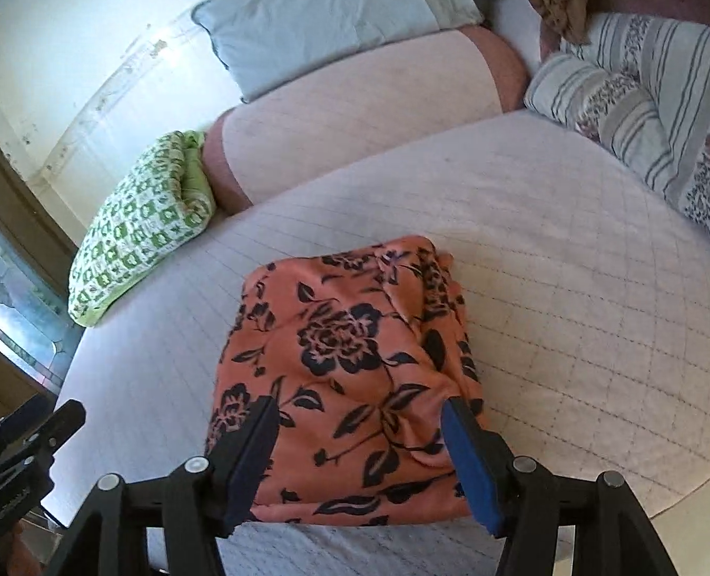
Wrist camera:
Question: Looking at this photo, what's the depth of point (598,324), in inches?
Answer: 9.1 inches.

Question: What's the distance to point (437,156) from the camera position, in inches?
Answer: 21.5 inches.

Question: What's the distance between point (173,381) and point (392,293), in inches?
Answer: 13.7 inches.

Question: what depth is point (100,425) at
[inches]
Answer: 16.2 inches.

Question: Would you say point (173,381) lies more than 35 inches from where the camera is?
Answer: No.

